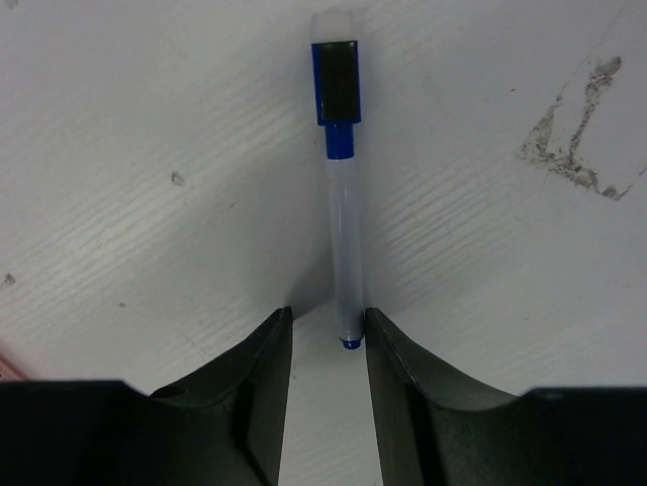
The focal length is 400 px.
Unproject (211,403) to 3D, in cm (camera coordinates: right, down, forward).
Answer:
(-1.9, 2.4, 6.2)

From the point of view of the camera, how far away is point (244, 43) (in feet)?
0.390

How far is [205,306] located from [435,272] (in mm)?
87

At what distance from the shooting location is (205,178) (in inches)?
5.24

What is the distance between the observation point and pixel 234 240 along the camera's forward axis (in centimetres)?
14.1

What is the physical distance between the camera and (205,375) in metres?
0.083

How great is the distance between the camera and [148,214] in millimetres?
137

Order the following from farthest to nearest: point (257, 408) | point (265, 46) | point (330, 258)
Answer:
point (330, 258) → point (265, 46) → point (257, 408)

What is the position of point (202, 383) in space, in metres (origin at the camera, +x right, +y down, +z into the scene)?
(-0.025, 0.026, 0.078)

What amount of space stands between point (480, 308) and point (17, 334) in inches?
7.09

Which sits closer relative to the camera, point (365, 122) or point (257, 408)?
point (257, 408)

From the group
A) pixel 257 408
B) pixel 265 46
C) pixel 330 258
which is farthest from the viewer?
pixel 330 258

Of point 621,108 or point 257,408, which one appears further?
point 621,108

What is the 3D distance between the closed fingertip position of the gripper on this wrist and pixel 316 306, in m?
0.006

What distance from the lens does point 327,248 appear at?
14.4cm

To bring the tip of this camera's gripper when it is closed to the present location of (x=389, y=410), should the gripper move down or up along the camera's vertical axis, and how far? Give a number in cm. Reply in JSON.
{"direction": "down", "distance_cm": 1.8}

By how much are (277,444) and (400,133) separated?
0.101 m

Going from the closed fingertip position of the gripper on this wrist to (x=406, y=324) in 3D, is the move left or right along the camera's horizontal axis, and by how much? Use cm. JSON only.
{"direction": "right", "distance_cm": 3.1}

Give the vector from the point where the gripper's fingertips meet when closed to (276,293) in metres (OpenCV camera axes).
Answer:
(-0.019, -0.001, 0.000)

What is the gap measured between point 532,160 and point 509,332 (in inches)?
2.70

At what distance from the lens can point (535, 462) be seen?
3.2 cm

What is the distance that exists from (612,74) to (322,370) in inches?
5.73

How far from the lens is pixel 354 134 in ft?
0.426

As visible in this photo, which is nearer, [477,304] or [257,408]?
[257,408]

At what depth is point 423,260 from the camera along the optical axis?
147 mm

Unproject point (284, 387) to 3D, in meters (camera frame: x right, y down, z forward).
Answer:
(-0.014, 0.042, 0.121)

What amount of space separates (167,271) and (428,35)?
118 millimetres
